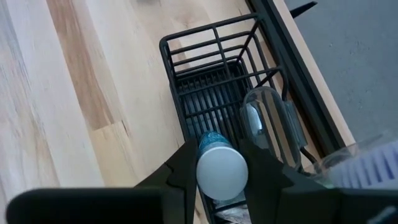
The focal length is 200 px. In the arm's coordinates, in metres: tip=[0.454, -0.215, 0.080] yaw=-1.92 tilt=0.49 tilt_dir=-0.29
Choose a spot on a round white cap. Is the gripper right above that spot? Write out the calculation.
Round white cap: at (222, 172)
Spot straight below the gripper: (218, 147)
Error right in the image ≈ 0.000 m
Error up in the image ≈ -0.009 m
Image right, in the arm's axes = (cos(yaw), sin(yaw)) = (cos(-1.92), sin(-1.92)) = (-0.342, -0.940)
Image up, in the arm's axes = (-sin(yaw), cos(yaw)) = (0.940, -0.342)
Move = error right × image right + error up × image up = 0.000 × (-0.342, -0.940) + (-0.009) × (0.940, -0.342) = (-0.008, 0.003) m
Goal = tip + move = (0.454, -0.215) + (-0.008, 0.003) = (0.446, -0.212) m
Length of the move = √((-0.008)² + 0.003²) = 0.009 m
Lined up (within 0.02 m)? 0.009 < 0.02, so yes
